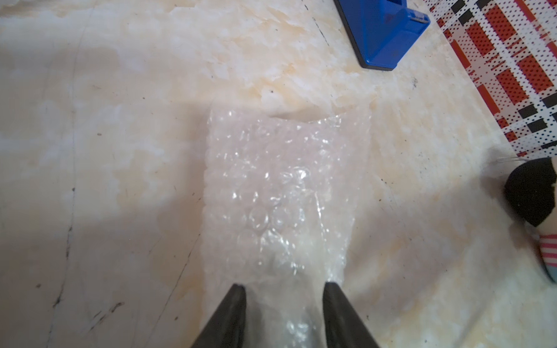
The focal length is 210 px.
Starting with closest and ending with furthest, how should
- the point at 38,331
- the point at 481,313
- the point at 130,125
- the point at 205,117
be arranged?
the point at 38,331, the point at 130,125, the point at 205,117, the point at 481,313

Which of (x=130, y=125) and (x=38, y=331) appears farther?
(x=130, y=125)

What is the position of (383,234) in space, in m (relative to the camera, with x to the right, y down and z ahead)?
(0.100, 0.053, 0.198)

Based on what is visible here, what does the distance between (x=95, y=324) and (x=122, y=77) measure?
0.468 feet

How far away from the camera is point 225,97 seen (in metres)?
0.18

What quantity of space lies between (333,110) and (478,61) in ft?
1.55

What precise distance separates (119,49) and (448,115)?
41.7 cm

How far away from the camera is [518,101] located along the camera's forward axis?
419mm

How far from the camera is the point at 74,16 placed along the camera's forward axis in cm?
15.3

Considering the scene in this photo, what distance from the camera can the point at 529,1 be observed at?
0.38m

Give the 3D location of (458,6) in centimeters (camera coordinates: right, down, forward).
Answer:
(40.1, -34.9, 46.0)

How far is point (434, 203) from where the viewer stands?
0.794 ft

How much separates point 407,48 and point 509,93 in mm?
361

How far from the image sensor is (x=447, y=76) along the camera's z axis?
371 mm

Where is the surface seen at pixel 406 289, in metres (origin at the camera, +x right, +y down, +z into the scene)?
(0.116, 0.097, 0.187)

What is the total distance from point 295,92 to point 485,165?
327mm

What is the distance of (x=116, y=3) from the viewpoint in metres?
0.17

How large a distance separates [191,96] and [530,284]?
17.68 inches

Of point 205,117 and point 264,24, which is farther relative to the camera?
point 264,24

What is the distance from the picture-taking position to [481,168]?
1.023 feet

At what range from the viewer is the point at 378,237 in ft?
0.64

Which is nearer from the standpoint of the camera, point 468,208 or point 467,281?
point 467,281

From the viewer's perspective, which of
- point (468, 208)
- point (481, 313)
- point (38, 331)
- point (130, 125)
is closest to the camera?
point (38, 331)
